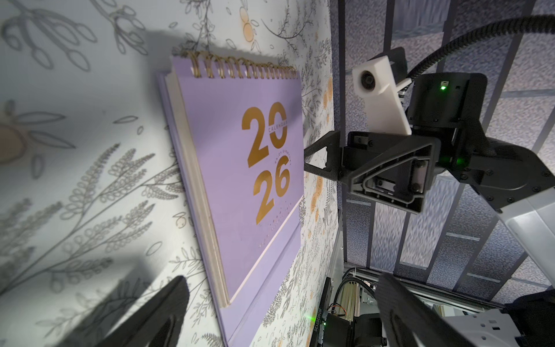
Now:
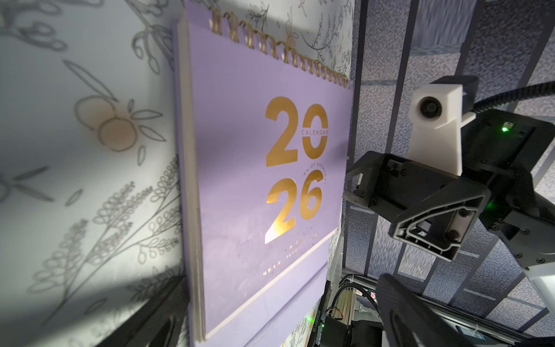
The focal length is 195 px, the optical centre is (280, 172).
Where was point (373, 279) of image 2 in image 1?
[375, 271]
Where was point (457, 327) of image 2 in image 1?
[463, 312]
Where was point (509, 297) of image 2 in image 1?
[513, 277]
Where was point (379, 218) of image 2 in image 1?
[375, 208]
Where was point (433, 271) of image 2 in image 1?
[435, 258]
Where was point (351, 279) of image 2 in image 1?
[354, 273]
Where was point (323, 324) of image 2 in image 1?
[324, 323]
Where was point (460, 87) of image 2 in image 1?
moved
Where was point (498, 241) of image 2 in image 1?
[497, 222]
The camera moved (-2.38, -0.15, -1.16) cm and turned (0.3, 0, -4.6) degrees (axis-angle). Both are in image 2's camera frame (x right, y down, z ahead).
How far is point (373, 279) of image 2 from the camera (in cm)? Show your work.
Same point in image 1: (375, 271)
Lens distortion: small, but non-square pixels can throw off triangulation
Depth by eye ≈ 77.6 cm
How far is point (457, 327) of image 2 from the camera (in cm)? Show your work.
Same point in image 1: (463, 312)
Lens distortion: small, but non-square pixels can throw off triangulation
Depth by eye ≈ 66.0 cm
